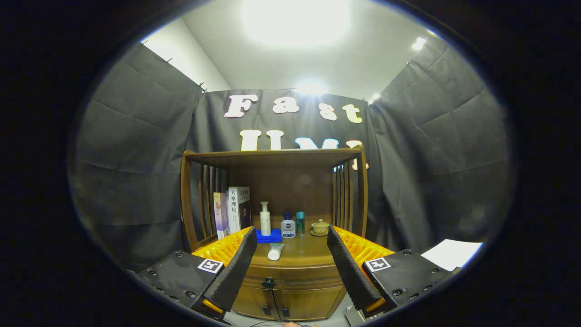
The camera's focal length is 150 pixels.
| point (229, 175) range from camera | 75 cm |
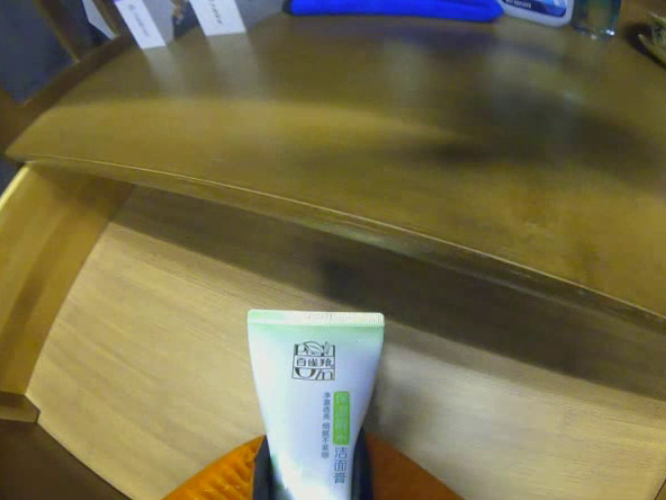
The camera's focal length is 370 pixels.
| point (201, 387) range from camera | 20 cm |
